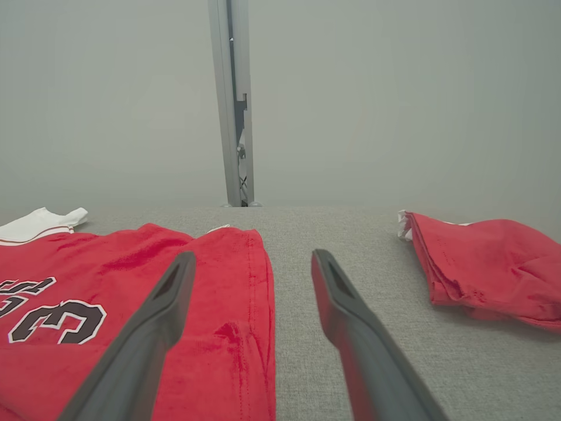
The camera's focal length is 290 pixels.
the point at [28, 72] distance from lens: 0.60 m
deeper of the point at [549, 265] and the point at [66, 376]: the point at [549, 265]
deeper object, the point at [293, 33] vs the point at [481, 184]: the point at [481, 184]
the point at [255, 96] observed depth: 0.66 m
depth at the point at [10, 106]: 0.62 m
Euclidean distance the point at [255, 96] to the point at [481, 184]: 0.58 m
